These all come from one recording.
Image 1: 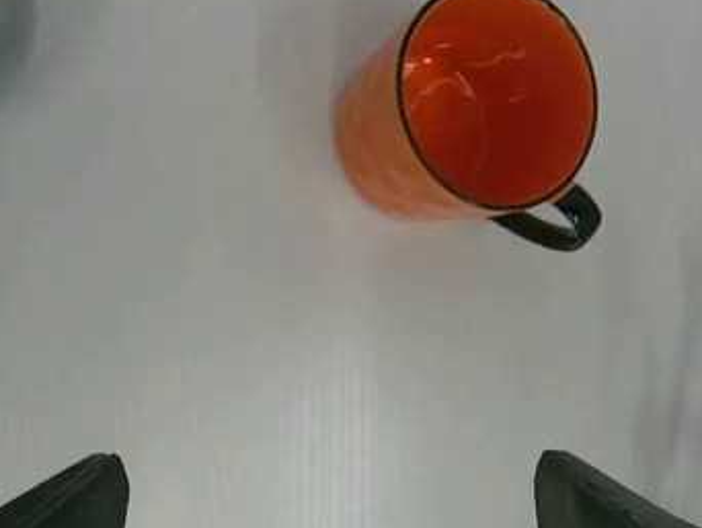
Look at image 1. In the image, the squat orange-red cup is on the right.
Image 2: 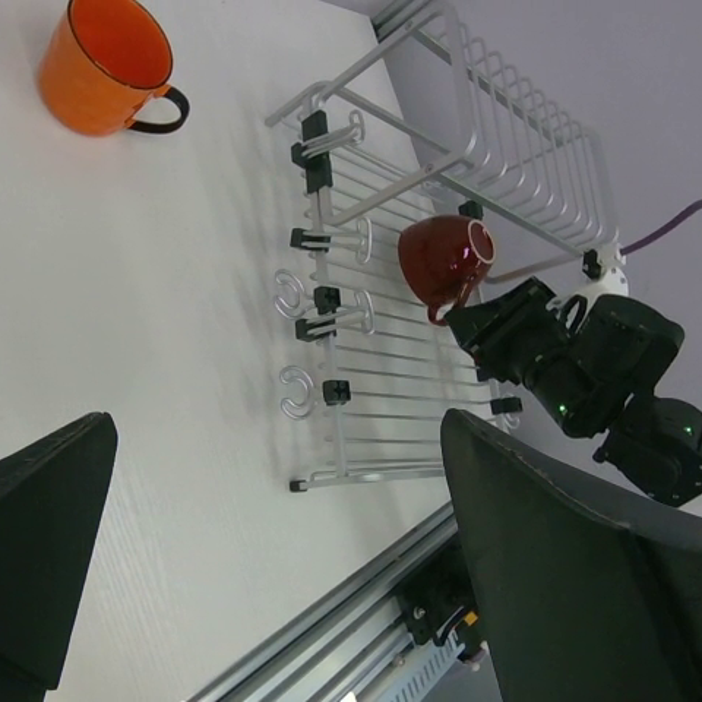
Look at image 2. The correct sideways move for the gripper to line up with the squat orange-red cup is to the left.
